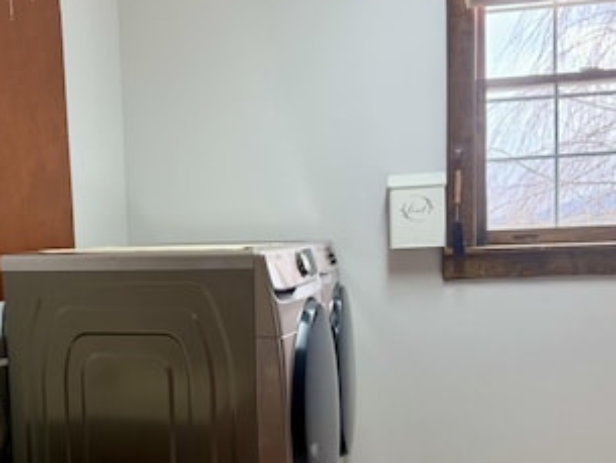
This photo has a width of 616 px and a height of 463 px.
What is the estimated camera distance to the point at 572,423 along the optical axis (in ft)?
9.85

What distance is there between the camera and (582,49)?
3.06 metres

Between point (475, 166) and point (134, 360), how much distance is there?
1.60 m

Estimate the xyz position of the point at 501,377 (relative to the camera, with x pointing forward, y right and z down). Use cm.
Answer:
(303, 69, 53)

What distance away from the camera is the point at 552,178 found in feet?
10.00

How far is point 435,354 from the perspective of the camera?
3.05m

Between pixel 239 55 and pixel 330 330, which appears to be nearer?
pixel 330 330

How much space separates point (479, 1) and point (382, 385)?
1370mm

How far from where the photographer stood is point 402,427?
306 cm

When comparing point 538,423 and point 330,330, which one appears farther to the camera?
point 538,423

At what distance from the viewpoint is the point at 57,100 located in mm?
2617

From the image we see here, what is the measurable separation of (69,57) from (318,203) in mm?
1015

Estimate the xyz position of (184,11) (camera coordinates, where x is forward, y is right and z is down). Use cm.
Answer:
(317, -47, -82)

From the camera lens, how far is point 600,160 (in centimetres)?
304

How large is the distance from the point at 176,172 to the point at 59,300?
1.31 meters

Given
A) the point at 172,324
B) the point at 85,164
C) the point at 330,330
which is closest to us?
the point at 172,324

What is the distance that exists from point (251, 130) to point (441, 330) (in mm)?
1010

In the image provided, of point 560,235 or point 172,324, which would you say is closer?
point 172,324

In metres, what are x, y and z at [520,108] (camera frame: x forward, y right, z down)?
(3.07, 0.72, -0.42)

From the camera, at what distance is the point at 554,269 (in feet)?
9.80

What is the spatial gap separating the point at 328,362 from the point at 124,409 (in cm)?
59

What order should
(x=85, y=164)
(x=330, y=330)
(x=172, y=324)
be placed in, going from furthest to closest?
(x=85, y=164) > (x=330, y=330) > (x=172, y=324)

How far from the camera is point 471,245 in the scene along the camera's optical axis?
3028 millimetres
